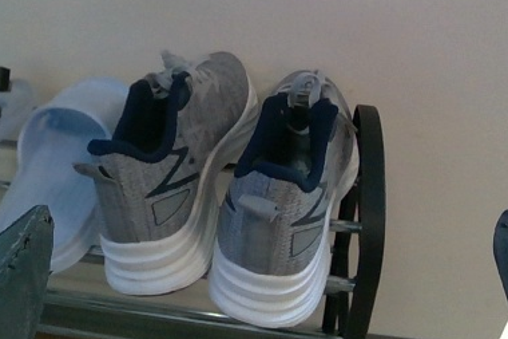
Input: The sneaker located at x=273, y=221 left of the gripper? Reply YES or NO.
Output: NO
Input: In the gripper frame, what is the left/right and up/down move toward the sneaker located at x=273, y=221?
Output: right by 17 millimeters; down by 152 millimeters
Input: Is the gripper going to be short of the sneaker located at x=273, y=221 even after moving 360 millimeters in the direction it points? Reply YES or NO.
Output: NO
